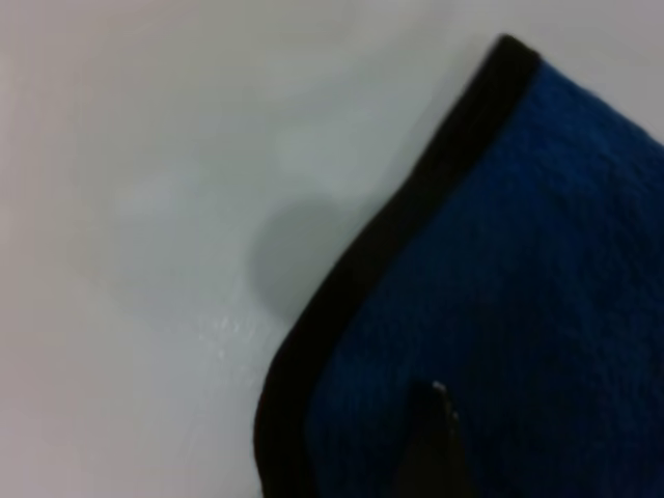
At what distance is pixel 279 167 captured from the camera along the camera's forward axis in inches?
5.10

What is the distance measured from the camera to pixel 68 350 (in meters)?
0.124

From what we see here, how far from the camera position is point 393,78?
0.436ft

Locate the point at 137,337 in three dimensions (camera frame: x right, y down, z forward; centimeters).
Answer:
(-3.7, 1.6, 12.5)

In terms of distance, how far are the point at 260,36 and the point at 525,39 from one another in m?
0.056

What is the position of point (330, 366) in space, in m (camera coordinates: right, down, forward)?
(0.001, 0.022, 0.124)

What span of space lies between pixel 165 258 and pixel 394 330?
0.048m

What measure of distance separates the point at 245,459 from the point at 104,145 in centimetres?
6.8

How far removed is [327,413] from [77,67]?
0.276 feet

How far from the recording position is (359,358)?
12.4cm

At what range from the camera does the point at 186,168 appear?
127 mm

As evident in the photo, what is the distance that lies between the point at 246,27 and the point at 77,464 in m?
0.093

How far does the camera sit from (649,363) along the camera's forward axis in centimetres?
12.7

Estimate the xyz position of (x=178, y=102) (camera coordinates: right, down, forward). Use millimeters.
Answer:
(-30, -31, 128)

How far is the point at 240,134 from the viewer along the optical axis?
0.129 meters

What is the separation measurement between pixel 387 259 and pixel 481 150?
30 millimetres

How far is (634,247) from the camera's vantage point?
12.9cm

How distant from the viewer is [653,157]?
131 millimetres
